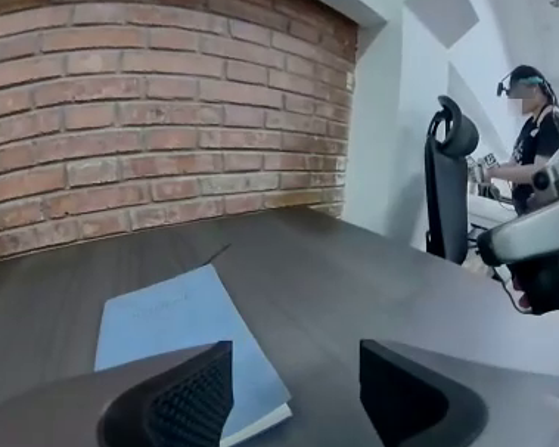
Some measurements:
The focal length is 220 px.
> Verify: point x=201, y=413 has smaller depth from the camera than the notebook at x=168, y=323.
yes
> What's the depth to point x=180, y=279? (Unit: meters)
About 0.288 meters from the camera.
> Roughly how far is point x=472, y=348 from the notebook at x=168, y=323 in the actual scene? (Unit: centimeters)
I'd say 34.1 centimeters.
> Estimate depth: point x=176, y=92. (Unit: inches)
The depth is 17.8 inches.
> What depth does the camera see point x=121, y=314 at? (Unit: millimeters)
The camera is 218 millimeters from point x=121, y=314.
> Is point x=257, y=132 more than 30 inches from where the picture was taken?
no
